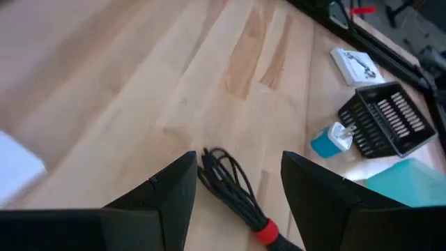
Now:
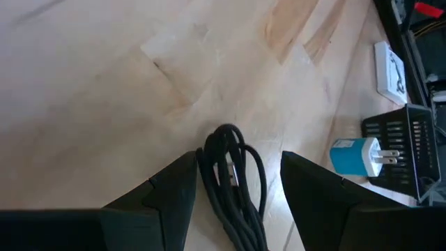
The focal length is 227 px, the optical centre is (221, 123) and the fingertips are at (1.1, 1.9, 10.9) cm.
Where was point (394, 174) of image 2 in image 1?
[376, 144]
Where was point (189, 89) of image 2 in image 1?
[186, 136]
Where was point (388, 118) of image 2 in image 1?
[350, 104]
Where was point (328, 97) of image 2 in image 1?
[295, 107]
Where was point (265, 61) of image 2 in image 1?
[232, 103]
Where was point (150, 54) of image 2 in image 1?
[160, 124]
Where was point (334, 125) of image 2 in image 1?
[307, 124]
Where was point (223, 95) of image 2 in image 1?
[207, 133]
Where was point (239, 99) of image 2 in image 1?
[220, 131]
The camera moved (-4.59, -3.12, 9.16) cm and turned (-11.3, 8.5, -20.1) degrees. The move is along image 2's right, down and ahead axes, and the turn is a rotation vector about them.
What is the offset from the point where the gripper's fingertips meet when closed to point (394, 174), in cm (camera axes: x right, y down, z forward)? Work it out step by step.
In image 1: (376, 144)
Lens distortion: small
Corrected for the turn = (376, 144) rotated by (11.3, -8.5, 20.1) degrees = (322, 142)
Parallax in x = 322 - 394 = -72 px
Pixels from centre = 322 - 221 = 101 px
Depth = (focal length * move right - pixels from centre * move ahead) / parallax = (227 * (-4.59) - 101 * 9.16) / (-72) = (-1041.93 - 925.16) / (-72) = -1967.09 / (-72) = 27.3 cm
Right of the camera ≈ 21.1 cm
Down from the camera ≈ 6.2 cm
From the fingertips = (right, down, depth) - fingertips = (21.1, 6.2, 27.3) - (1.1, 1.9, 10.9) = (20.0, 4.3, 16.4) cm
Would the fingertips close on that exact spot? no
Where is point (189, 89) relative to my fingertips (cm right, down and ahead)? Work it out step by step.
In image 1: (186, 136)
Lens distortion: small
Corrected for the turn = (186, 136) rotated by (11.3, -8.5, 20.1) degrees = (156, 72)
Parallax in x = 156 - 189 = -33 px
Pixels from centre = 156 - 221 = -65 px
Depth = (focal length * move right - pixels from centre * move ahead) / parallax = (227 * (-4.59) - (-65) * 9.16) / (-33) = (-1041.93 - (-595.4)) / (-33) = -446.53 / (-33) = 13.5 cm
Right of the camera = (x - centre x) * depth / focal length = (189 - 221) * 13.5 / 227 = -1.9 cm
Down from the camera = (y - centre y) * depth / focal length = (89 - 123) * 13.5 / 227 = -2.0 cm
From the fingertips = (right, down, depth) - fingertips = (-1.9, -2.0, 13.5) - (1.1, 1.9, 10.9) = (-3.0, -3.9, 2.6) cm
Would the fingertips close on that exact spot? no
